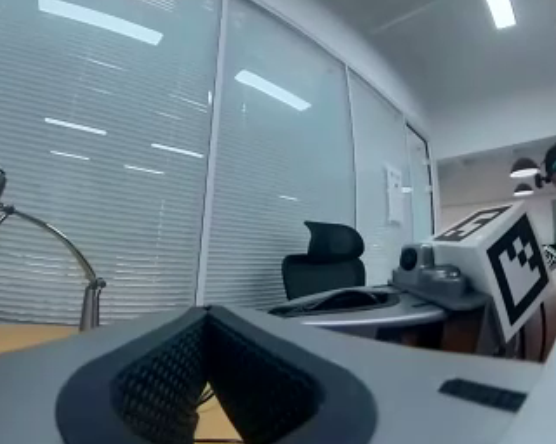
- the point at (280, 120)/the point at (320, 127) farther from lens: The point at (320, 127).
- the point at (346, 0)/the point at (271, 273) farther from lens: The point at (346, 0).
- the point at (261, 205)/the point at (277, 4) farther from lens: The point at (277, 4).
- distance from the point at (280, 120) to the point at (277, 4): 0.87 m.
